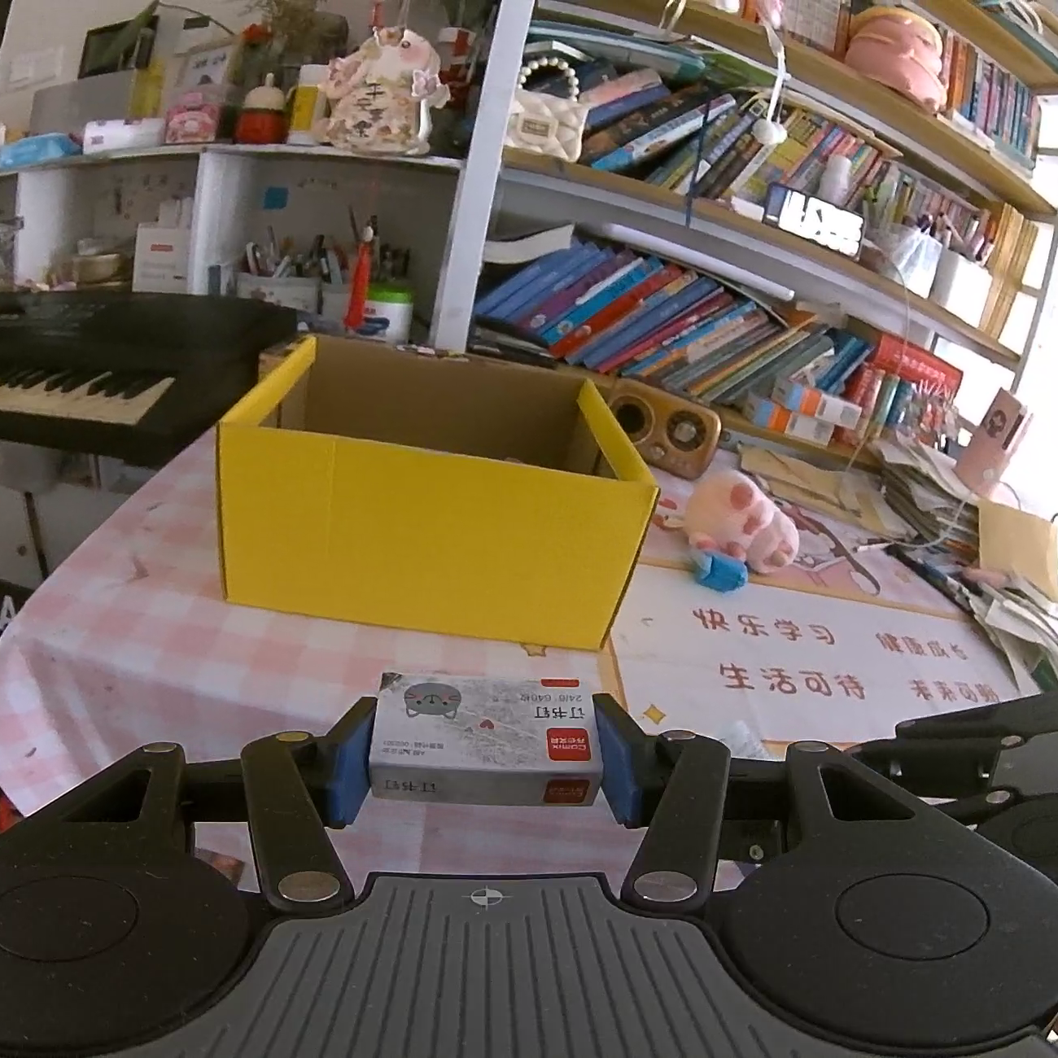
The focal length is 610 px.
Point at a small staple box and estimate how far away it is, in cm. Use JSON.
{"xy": [453, 740], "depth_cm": 12.4}
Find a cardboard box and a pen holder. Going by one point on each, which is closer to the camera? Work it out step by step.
Cardboard box: at (390, 487), depth ≈ 30.7 cm
Pen holder: at (905, 255), depth ≈ 63.1 cm
Comparison: 30.7 < 63.1
Closer: cardboard box
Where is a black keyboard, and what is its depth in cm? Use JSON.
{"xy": [128, 376], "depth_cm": 58.8}
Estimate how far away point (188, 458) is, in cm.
48.9
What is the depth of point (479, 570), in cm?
33.9
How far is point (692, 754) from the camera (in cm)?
9.3
